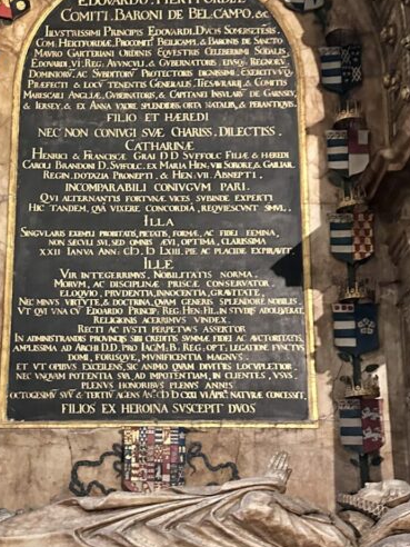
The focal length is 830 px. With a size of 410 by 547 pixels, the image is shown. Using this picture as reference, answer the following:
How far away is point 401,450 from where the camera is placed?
25.6 ft

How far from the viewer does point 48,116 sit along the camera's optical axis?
8881mm

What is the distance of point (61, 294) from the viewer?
8.28 m

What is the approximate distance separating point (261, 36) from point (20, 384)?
4515 millimetres

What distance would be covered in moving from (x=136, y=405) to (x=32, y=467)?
3.79 ft

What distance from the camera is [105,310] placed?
8224mm

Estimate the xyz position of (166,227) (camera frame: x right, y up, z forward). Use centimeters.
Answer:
(-40, 46, 851)

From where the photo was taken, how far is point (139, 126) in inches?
348

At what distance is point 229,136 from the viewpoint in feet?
29.1

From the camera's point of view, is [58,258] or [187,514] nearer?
[187,514]

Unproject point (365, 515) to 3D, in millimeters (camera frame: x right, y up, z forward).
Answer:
(1202, -1820, 6204)

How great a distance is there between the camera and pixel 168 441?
7777 mm

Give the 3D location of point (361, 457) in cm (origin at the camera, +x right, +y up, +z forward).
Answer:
(148, -174, 784)

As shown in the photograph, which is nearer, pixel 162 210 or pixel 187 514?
pixel 187 514

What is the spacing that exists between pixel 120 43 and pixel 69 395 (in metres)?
3.85

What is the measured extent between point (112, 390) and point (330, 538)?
293cm

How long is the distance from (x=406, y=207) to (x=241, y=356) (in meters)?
2.09

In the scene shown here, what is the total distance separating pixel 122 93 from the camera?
29.3 ft

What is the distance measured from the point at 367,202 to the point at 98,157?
2.79 metres

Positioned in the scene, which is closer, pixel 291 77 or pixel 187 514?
pixel 187 514

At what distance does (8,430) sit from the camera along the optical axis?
25.7 feet
